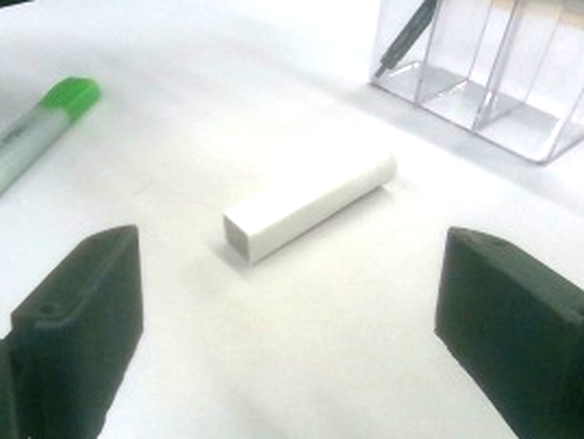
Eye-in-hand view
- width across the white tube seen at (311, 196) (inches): 1.0
